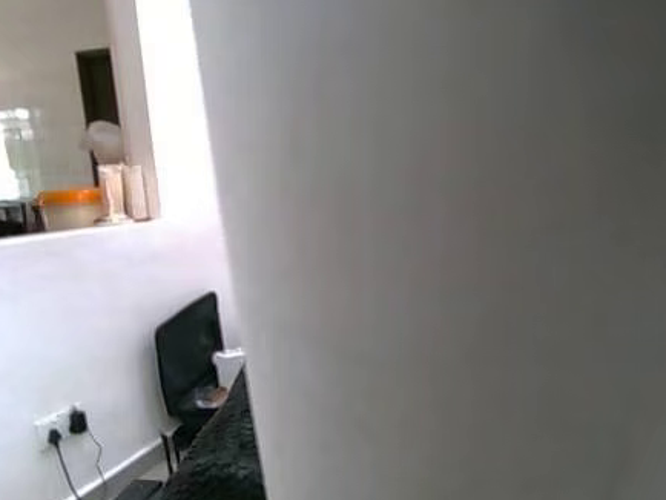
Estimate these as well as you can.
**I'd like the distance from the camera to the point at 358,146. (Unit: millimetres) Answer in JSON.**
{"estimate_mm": 44}

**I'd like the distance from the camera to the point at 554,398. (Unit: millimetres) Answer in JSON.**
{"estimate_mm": 46}

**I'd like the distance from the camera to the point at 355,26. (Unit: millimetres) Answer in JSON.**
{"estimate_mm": 42}

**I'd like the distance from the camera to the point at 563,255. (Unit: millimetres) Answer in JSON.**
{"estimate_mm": 42}

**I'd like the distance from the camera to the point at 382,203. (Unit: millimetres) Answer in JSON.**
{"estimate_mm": 45}

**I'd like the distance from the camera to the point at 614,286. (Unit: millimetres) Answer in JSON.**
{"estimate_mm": 42}

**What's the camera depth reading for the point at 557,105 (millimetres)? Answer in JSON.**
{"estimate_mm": 39}

